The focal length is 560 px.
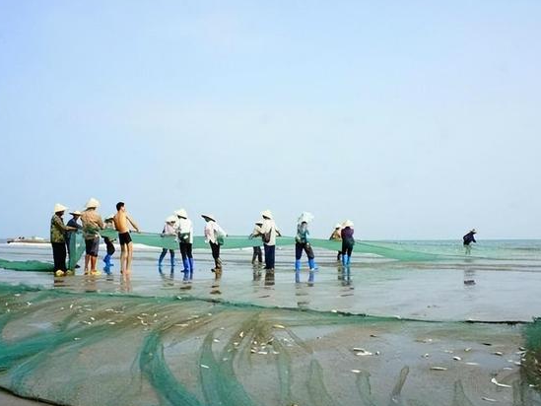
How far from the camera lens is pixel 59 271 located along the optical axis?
13.6m

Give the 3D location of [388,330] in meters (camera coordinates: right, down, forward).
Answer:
(1.24, 1.34, 5.88)

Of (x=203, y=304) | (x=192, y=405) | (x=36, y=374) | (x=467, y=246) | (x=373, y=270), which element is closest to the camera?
(x=192, y=405)

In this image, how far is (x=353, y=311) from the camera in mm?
7675

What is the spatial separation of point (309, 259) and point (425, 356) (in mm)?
12035

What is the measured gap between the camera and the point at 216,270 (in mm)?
15712

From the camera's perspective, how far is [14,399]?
3.85 metres

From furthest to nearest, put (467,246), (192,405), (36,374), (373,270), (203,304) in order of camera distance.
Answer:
(467,246)
(373,270)
(203,304)
(36,374)
(192,405)

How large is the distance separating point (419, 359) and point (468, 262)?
60.7 feet

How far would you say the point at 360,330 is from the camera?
19.4 ft

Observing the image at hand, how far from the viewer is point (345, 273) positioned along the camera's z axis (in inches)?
618

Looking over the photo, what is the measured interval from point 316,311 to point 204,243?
1274cm

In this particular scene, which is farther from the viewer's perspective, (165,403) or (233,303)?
(233,303)

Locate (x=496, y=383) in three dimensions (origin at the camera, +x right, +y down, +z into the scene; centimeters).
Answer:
(169, 136, 421)

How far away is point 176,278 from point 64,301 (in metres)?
6.03

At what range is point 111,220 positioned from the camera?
58.0ft

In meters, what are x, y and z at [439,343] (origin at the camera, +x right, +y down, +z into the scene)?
(1.64, 1.36, 5.41)

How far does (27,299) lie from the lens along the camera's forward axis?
305 inches

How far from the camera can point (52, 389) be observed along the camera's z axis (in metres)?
3.99

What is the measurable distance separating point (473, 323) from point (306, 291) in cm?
463

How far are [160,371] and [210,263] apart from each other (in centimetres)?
1832

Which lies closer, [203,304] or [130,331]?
[130,331]

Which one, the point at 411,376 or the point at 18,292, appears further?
the point at 18,292
